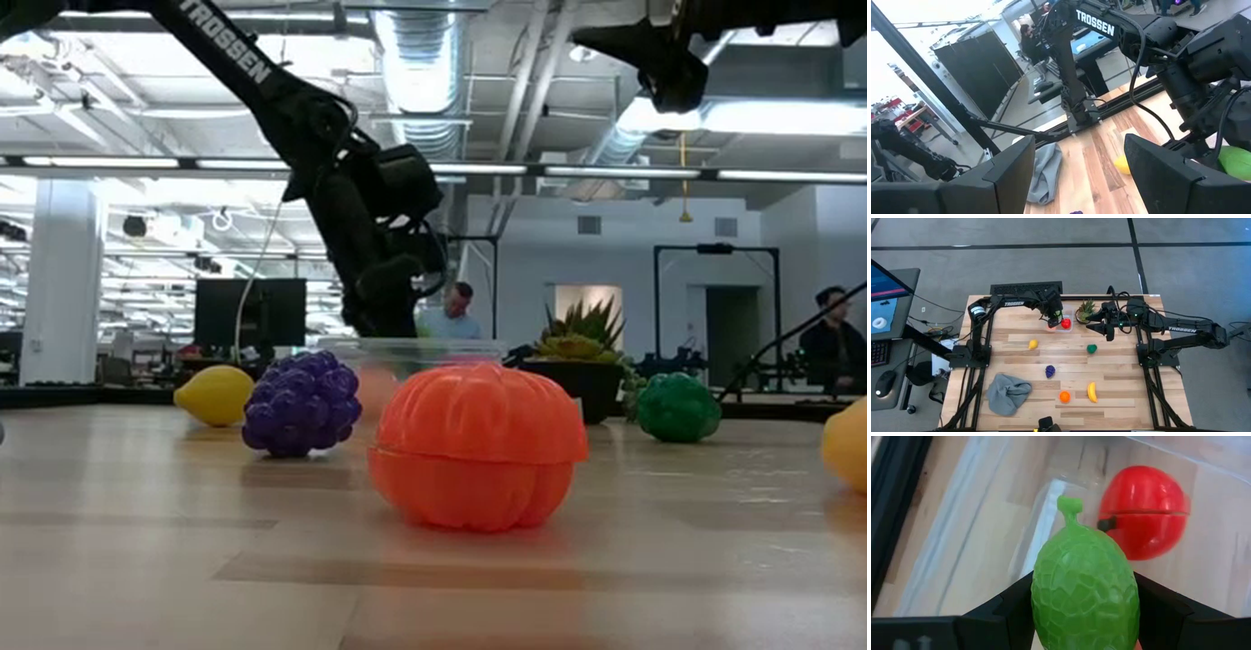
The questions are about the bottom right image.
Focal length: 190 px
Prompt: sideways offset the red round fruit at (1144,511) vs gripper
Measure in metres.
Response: right 0.036 m

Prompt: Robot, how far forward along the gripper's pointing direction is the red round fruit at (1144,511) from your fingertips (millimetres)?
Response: about 11 mm

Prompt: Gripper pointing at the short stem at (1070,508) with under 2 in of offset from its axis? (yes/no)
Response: yes

